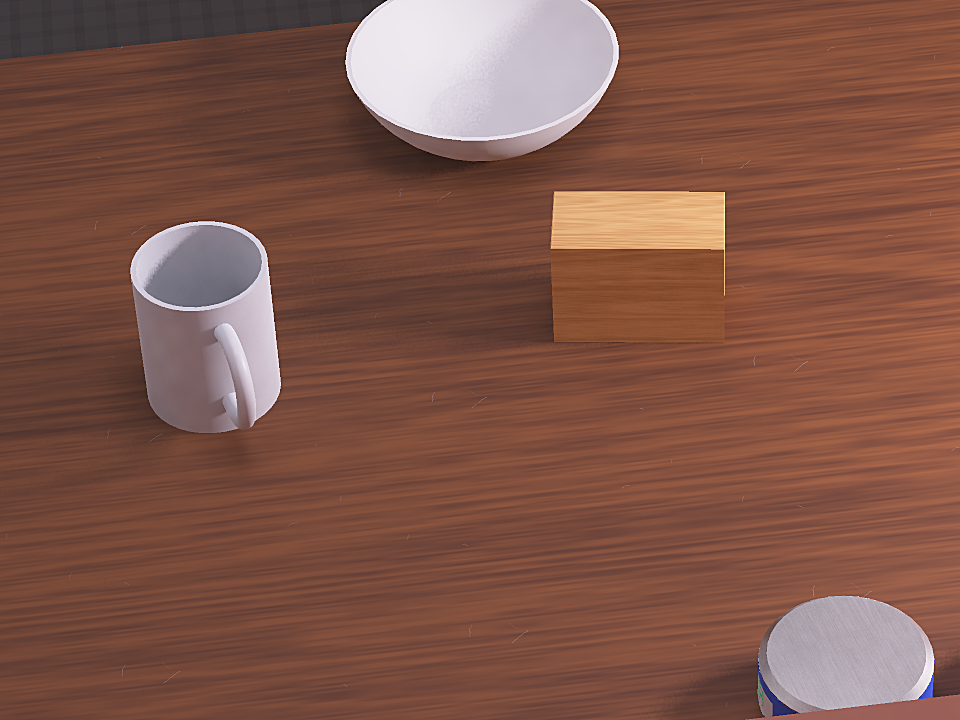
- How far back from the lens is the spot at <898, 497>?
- 190 cm.
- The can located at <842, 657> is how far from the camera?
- 177 cm.
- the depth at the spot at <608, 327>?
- 199 cm.
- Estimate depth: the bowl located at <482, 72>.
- 218 cm.
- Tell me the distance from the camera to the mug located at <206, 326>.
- 191 cm.
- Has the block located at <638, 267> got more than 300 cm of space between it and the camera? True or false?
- False.
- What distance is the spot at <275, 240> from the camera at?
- 208 cm.
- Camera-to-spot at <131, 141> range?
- 215 cm.
